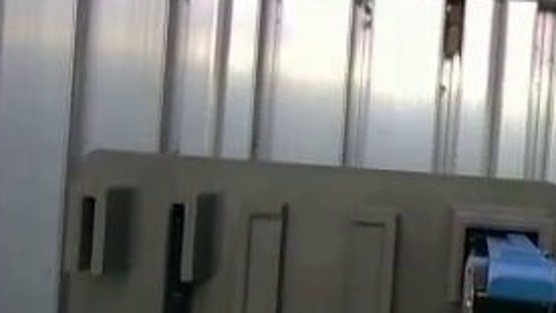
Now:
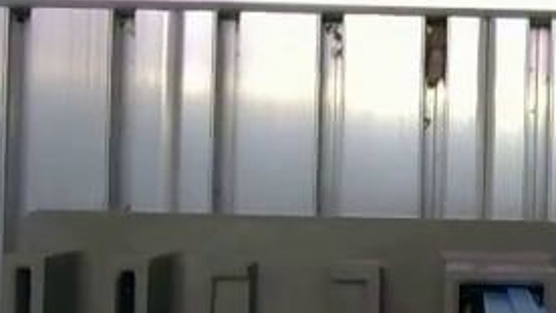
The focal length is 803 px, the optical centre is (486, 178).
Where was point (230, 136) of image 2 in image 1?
[269, 93]
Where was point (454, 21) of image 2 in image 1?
[471, 1]
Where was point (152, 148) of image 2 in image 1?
[200, 100]
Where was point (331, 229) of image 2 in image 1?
[355, 178]
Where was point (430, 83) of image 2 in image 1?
[447, 55]
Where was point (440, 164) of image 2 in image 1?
[452, 127]
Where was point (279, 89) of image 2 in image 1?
[314, 54]
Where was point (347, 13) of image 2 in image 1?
out of view
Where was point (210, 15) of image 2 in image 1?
out of view
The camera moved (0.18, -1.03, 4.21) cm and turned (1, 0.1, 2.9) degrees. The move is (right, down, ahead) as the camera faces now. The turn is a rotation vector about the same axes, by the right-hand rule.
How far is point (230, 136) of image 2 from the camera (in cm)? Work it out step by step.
Match in image 1: (269, 93)
Lens distortion: small
Corrected for the turn = (269, 93) rotated by (-1, -0.1, -2.9) degrees = (264, 118)
Disparity in x = 264 − 230 = 34 px
Pixels from centre = 264 − 486 = -222 px
Depth = (focal length × move right − pixels from centre × move ahead) ÷ disparity = (803 × 0.18 − (-222) × 4.21) ÷ 34 = (144.54 − (-934.62)) ÷ 34 = 1079.16 ÷ 34 = 31.7 cm
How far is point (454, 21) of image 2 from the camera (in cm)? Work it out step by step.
Match in image 1: (471, 1)
Lens distortion: small
Corrected for the turn = (471, 1) rotated by (-1, -0.1, -2.9) degrees = (461, 17)
Disparity in x = 461 − 454 = 7 px, too small to triangulate
Depth ≈ 30.8 cm
